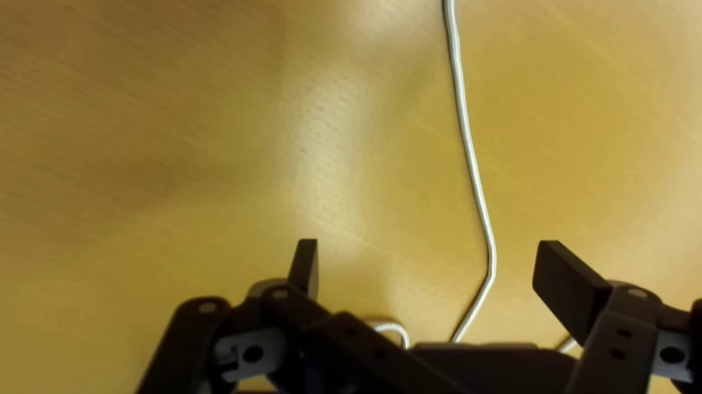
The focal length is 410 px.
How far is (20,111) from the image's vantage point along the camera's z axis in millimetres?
257

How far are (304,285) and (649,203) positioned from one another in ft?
1.177

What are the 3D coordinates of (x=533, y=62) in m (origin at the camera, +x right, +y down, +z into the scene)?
(0.126, -0.093, 0.281)

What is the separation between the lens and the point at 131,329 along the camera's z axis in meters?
0.360

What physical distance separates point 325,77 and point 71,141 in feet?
0.569

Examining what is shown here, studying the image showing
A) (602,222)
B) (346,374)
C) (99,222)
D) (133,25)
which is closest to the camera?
(346,374)

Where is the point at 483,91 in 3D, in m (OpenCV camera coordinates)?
(0.094, -0.075, 0.287)

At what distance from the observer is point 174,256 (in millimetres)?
326

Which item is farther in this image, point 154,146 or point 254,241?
point 254,241

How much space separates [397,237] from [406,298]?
7.4cm

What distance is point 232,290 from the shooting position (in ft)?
1.151

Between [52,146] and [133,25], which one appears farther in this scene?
[52,146]

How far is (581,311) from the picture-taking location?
0.129m

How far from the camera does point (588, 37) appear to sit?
276 mm

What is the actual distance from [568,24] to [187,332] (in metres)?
0.293

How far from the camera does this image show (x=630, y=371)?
7.8cm

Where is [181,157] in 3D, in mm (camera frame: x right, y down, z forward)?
(-118, -28, 284)

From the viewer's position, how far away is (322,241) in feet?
1.101

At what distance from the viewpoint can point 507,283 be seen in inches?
15.19

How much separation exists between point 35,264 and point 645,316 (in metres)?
0.384

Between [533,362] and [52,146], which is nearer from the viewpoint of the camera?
[533,362]

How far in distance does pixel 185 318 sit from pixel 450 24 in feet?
0.775

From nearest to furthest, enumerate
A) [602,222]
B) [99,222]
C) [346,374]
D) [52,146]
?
[346,374] < [52,146] < [99,222] < [602,222]
